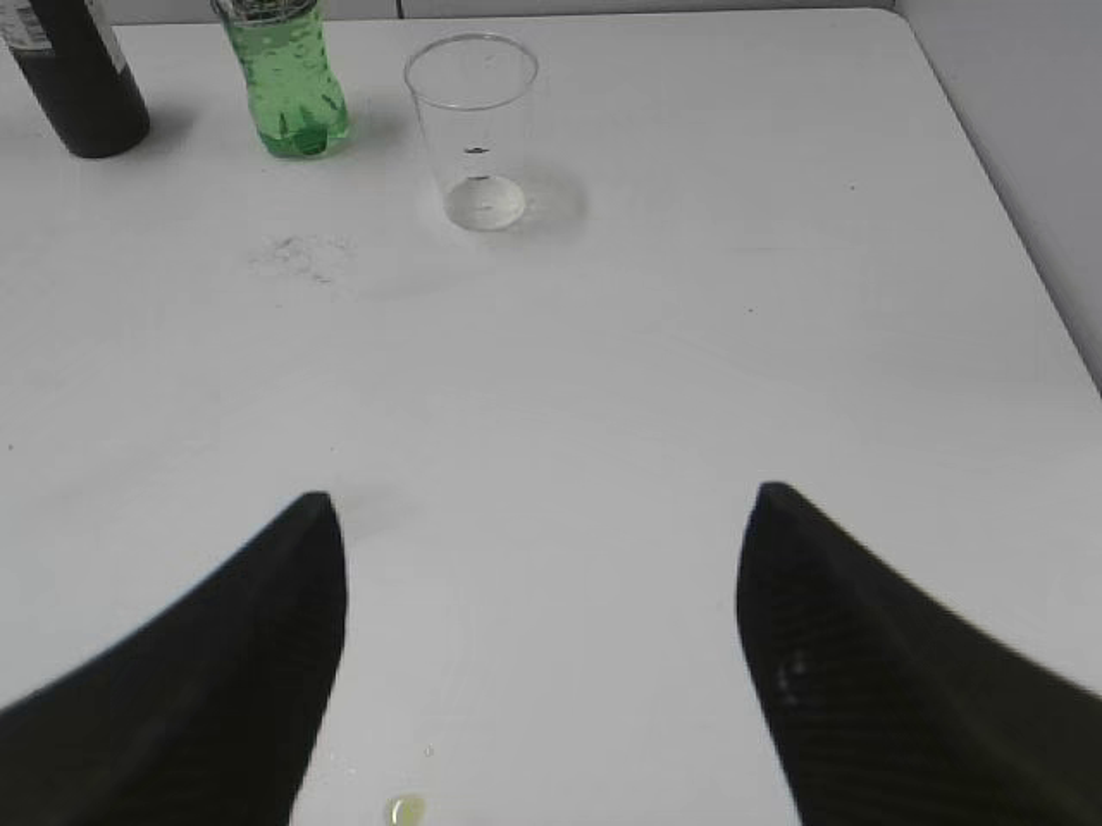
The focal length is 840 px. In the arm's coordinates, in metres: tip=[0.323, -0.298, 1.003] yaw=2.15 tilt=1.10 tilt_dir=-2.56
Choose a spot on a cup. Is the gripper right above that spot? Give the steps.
Cup: pixel (469, 81)
Spot straight below the gripper: below the image
Gap right in the image ≈ -0.038 m
Gap up in the image ≈ 0.388 m
Image right, in the arm's axes = (cos(yaw), sin(yaw)) = (cos(2.15), sin(2.15)) = (-0.547, 0.837)
Image up, in the arm's axes = (-sin(yaw), cos(yaw)) = (-0.837, -0.547)
Move = gap right × image right + gap up × image up = -0.038 × (-0.547, 0.837) + 0.388 × (-0.837, -0.547) = (-0.304, -0.244) m
Target = tip + move = (0.323, -0.298) + (-0.304, -0.244) = (0.019, -0.542) m
Length of the move = √((-0.304)² + (-0.244)²) = 0.390 m
Lined up (within 0.02 m)? 0.390 ≥ 0.02, so no
